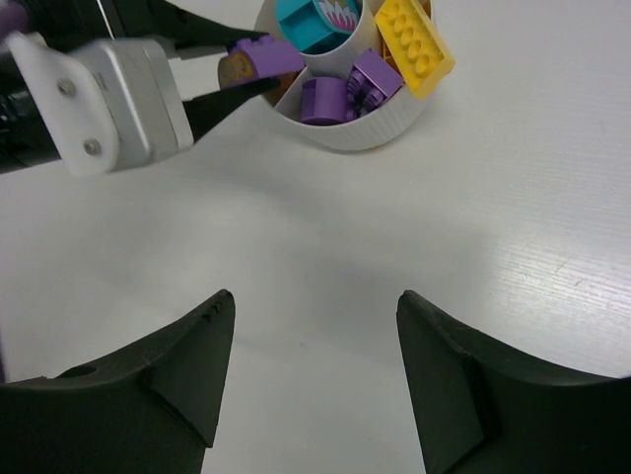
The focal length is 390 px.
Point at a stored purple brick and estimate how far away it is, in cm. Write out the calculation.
Location: (263, 58)
Edge pixels: (254, 41), (262, 77)
Apparent size = sqrt((262 - 254)^2 + (77 - 41)^2) = 37 px
Actual size ≈ 2.2 cm
Depth = focal length * actual size / apparent size = 390 * 2.2 / 37 = 23.2 cm
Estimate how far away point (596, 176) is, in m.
0.306
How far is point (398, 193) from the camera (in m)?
0.364
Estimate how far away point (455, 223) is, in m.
0.344
